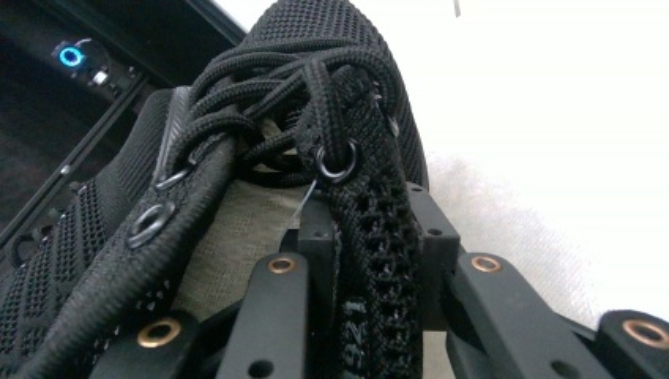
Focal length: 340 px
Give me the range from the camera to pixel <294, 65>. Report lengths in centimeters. Looks like 9.6 cm.
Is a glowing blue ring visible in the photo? Yes, a glowing blue ring is visible in the upper left.
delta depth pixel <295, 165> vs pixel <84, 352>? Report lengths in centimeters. Pixel <295, 165> is 3.6 cm farther back.
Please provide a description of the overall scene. A black mesh shoe with rope-like laces fills much of the view, and the dark jaws of a gripper are positioned around part of its upper. A bright white surface lies to the right, while the upper left is dark and contains a small glowing blue ring.
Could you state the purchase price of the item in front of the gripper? The price cannot be determined from the photo.
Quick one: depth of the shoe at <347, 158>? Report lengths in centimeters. The camera is 8.0 cm from the shoe at <347, 158>.
